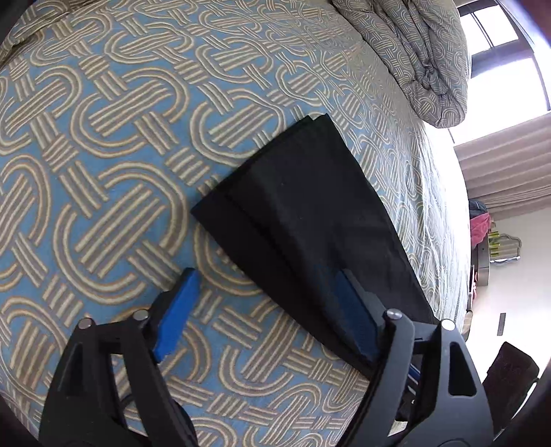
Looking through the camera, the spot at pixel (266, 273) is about 0.127 m away.
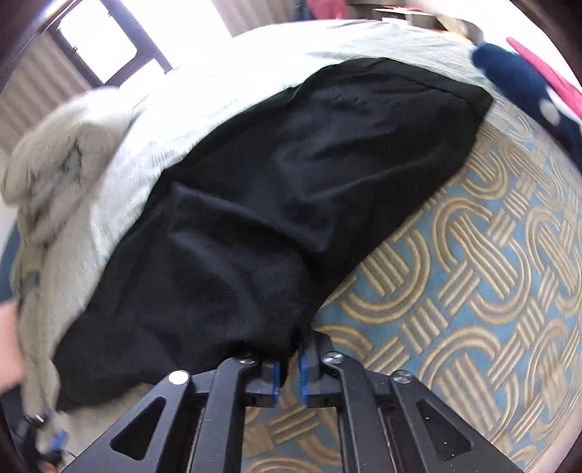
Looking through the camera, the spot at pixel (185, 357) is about 0.148 m away.
